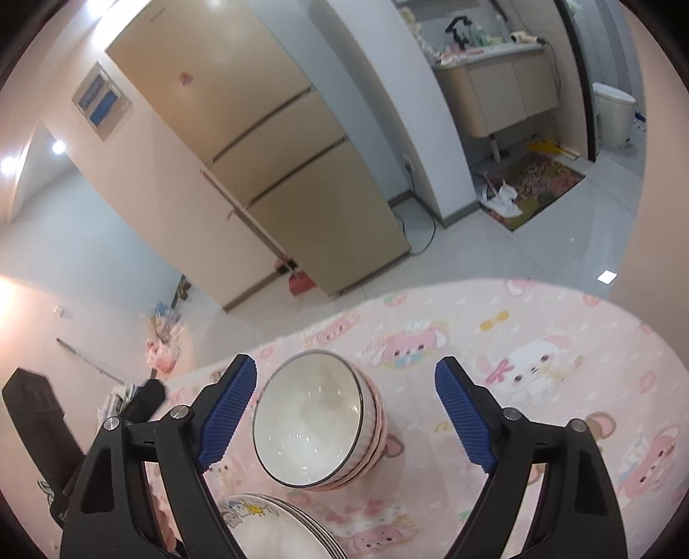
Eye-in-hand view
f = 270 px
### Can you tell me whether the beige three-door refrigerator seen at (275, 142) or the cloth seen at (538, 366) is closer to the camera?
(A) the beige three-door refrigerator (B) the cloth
B

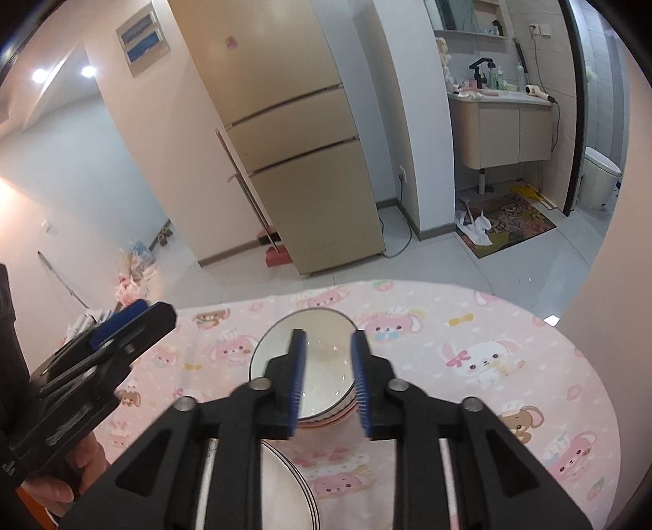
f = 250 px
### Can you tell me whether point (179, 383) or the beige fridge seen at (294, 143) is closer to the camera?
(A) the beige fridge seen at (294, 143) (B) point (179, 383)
B

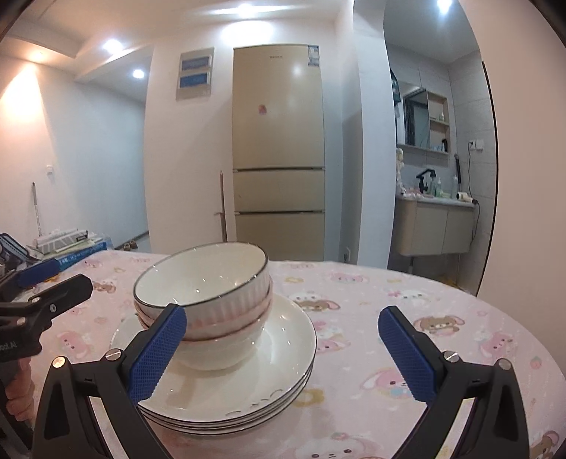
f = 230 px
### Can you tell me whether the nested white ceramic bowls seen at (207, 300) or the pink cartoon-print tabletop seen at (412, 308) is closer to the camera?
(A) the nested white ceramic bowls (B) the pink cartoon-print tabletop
A

